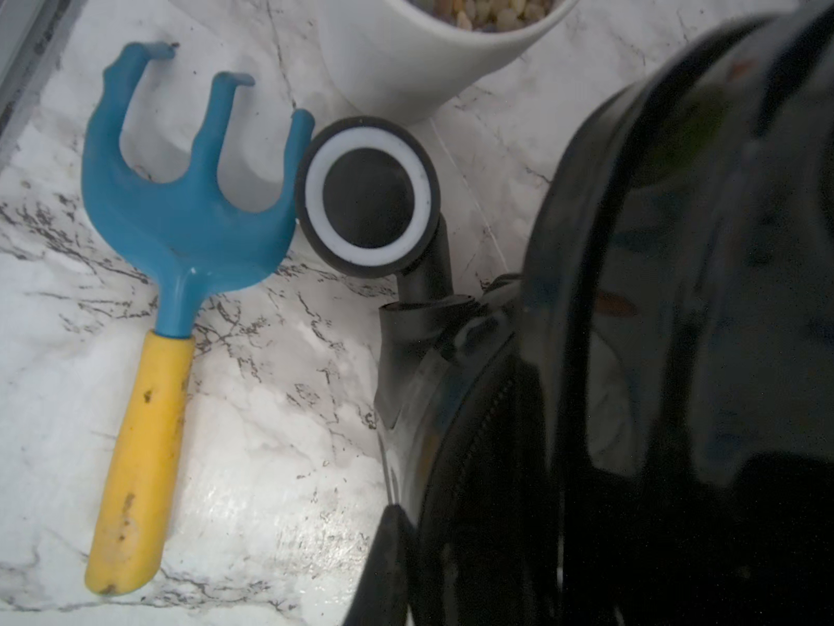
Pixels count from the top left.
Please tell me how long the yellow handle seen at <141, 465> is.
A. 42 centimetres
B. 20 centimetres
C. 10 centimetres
C. 10 centimetres
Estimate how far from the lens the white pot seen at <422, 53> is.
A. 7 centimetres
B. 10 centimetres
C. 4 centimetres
B. 10 centimetres
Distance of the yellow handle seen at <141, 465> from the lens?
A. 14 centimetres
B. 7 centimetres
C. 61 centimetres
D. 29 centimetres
A. 14 centimetres
